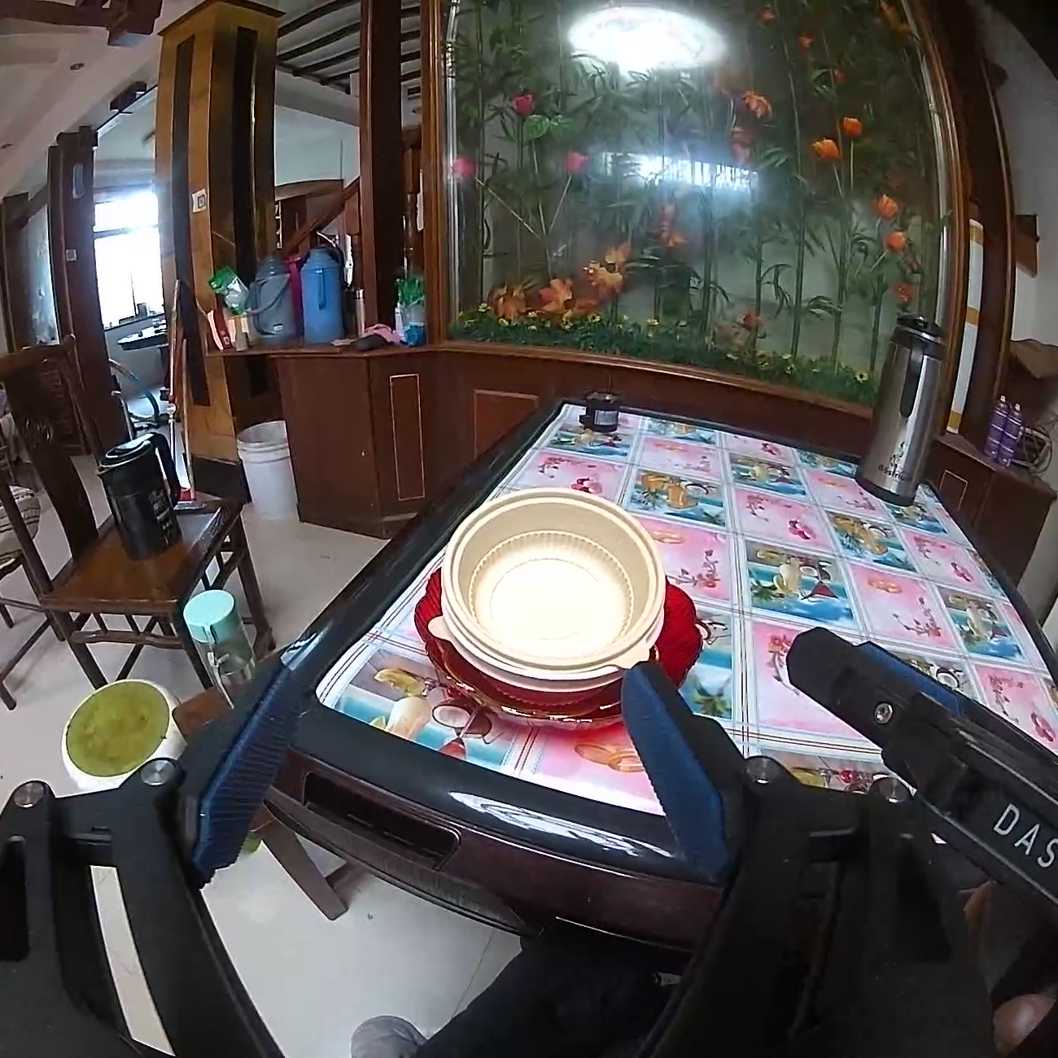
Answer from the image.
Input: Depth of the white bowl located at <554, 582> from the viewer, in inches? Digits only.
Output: 13.9
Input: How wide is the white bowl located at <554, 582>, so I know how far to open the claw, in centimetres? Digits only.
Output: 14.2
